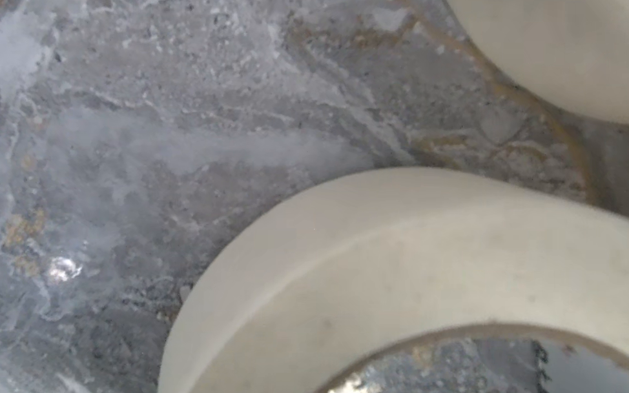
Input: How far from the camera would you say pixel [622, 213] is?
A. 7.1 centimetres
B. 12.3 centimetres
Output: B.
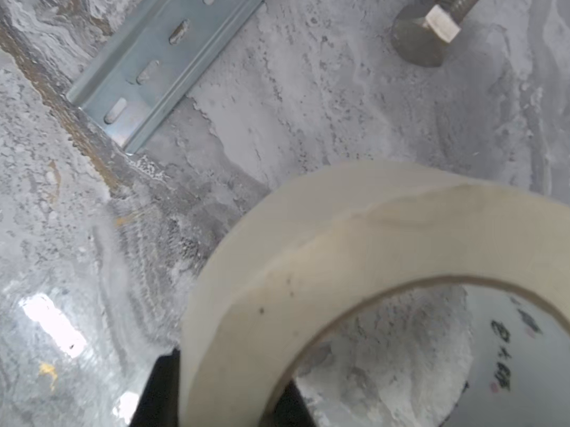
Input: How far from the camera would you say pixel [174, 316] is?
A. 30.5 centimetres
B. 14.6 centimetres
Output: B.
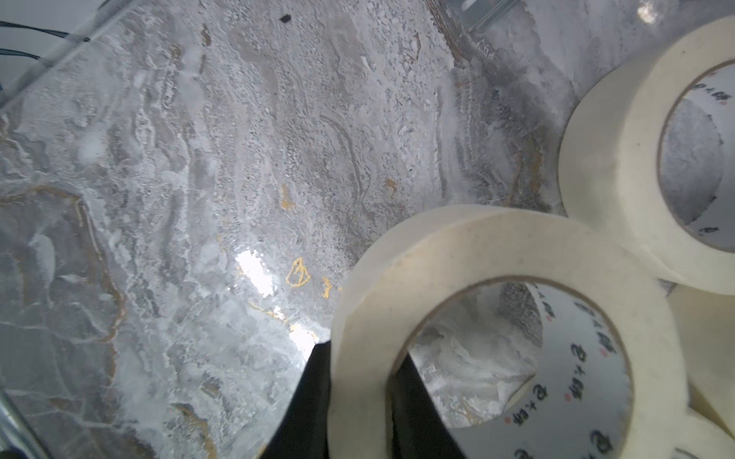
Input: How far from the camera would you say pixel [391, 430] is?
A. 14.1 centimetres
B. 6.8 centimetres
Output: B.
